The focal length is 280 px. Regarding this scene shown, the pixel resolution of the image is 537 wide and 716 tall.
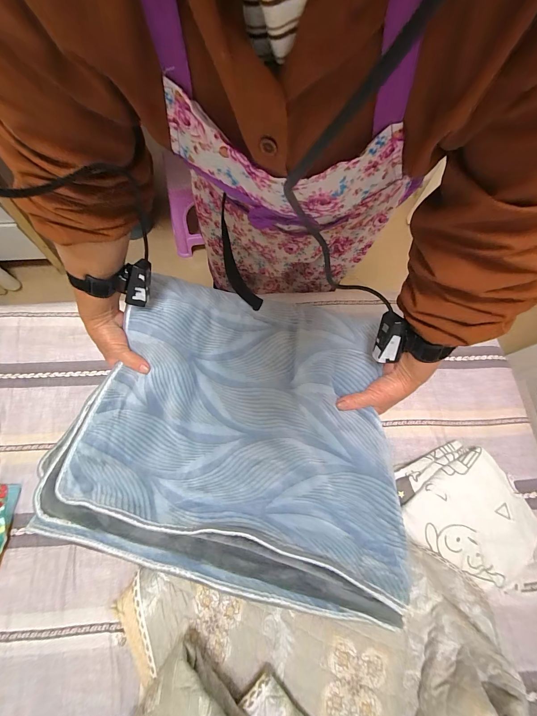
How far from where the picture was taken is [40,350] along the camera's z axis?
587 millimetres

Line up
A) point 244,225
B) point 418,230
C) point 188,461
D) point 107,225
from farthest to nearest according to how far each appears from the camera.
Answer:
point 244,225
point 188,461
point 107,225
point 418,230

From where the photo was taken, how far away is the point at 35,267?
1.213 meters

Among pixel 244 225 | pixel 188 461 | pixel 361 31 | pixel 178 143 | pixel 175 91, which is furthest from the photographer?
pixel 244 225

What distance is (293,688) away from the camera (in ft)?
1.173

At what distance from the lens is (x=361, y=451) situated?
402mm

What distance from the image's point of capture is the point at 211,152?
0.250 m

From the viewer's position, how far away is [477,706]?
0.319 meters

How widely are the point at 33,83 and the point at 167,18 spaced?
0.370 feet

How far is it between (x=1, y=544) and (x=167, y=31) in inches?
27.89

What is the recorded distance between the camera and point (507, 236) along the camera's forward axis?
0.233 meters

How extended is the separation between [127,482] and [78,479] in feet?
0.235

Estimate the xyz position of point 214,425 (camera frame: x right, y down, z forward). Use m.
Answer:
(-0.089, 0.111, 0.464)

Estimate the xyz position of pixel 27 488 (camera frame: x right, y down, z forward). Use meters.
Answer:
(-0.436, 0.236, 0.509)

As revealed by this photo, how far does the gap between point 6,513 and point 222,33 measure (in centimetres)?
69.3

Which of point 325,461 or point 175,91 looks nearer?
point 175,91

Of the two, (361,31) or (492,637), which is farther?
(492,637)

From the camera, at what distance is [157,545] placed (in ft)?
1.315

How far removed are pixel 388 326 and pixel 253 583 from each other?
1.296 ft

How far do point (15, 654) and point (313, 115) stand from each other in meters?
0.774

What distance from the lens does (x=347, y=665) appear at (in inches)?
14.46

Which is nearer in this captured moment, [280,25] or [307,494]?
[280,25]

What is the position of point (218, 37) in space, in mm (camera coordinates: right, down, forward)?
(-25, -162, 142)
